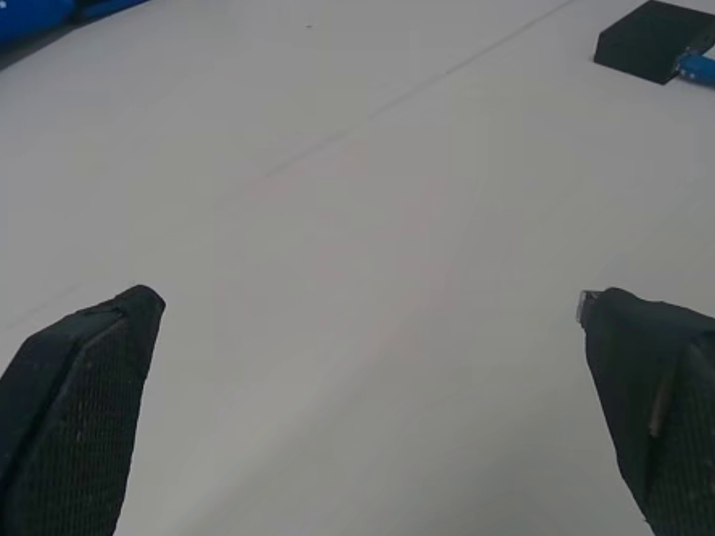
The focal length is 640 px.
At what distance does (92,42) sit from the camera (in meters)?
0.463

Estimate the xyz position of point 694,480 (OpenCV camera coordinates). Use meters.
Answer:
(0.038, 0.024, 0.073)

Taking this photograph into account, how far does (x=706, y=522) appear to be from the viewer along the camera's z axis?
0.072 m

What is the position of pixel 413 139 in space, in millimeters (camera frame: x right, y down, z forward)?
(29, -67, 335)

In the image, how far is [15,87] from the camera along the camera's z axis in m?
0.424

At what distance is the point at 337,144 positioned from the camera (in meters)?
0.339

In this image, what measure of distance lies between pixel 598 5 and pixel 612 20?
0.070ft

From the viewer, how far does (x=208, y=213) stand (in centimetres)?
30.7

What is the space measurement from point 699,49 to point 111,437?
0.374 meters

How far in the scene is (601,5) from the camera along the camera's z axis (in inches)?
16.34

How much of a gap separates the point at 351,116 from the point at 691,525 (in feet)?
0.999

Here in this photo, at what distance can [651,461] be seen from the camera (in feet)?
0.268

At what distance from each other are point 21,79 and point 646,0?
0.410 m

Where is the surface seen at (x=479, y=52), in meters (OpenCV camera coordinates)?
(0.073, -0.131, 0.388)

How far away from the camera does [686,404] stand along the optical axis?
0.074 meters

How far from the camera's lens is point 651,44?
34.4 cm
